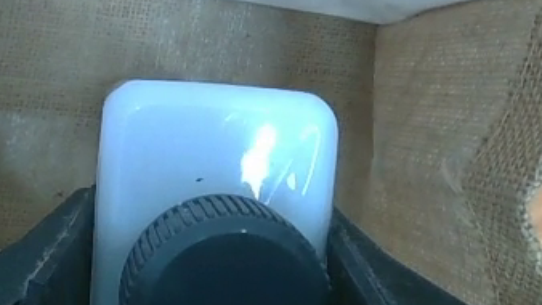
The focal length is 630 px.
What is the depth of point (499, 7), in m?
0.188
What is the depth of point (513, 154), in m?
0.167
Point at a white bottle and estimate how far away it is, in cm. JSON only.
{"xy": [214, 199], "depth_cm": 10.8}
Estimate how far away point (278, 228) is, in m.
0.103
